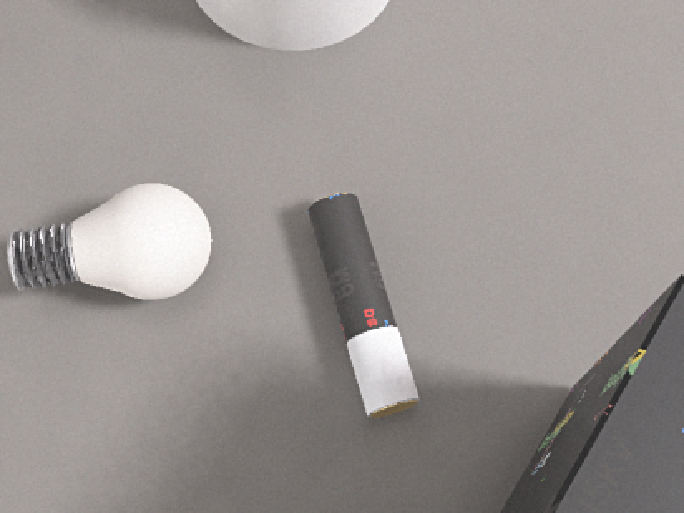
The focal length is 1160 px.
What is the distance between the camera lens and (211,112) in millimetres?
248

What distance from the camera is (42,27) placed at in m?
0.25

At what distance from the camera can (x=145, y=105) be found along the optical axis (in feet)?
0.81

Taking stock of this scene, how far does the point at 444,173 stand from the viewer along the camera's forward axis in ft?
0.80

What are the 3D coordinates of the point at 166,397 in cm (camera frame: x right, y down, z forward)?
(-3.4, 2.7, 22.9)

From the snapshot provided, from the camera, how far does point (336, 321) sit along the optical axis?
23.4cm

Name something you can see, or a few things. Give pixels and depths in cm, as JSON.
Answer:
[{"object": "battery", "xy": [362, 306], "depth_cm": 22.4}, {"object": "bulb", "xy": [120, 246], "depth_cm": 21.7}]

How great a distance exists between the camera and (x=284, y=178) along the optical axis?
243 mm

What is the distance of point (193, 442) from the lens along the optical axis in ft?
0.74

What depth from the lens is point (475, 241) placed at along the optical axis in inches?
9.41
